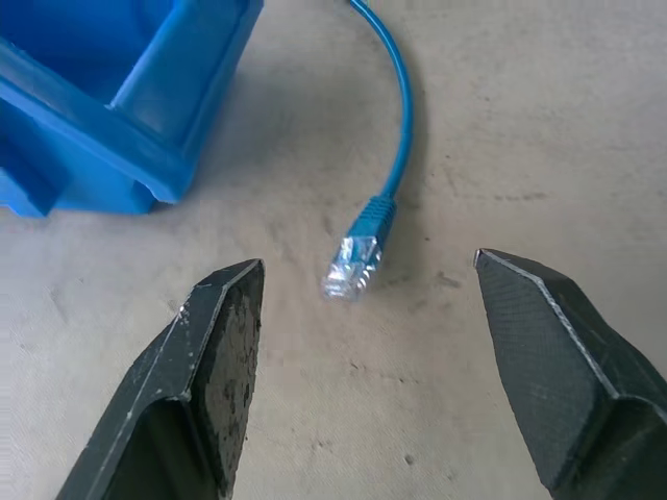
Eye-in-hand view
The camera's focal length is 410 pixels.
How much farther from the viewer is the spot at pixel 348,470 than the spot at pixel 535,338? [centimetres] 2.9 cm
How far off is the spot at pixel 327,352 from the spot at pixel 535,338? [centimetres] 6.2 cm
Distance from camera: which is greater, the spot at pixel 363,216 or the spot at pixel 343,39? the spot at pixel 343,39
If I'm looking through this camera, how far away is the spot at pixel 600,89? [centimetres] 17.8 cm
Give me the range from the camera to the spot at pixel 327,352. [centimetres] 12.1 cm
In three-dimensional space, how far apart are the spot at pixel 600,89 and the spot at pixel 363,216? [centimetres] 12.9 cm
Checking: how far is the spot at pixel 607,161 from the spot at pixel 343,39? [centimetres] 13.5 cm
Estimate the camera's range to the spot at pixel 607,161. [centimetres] 15.5 cm
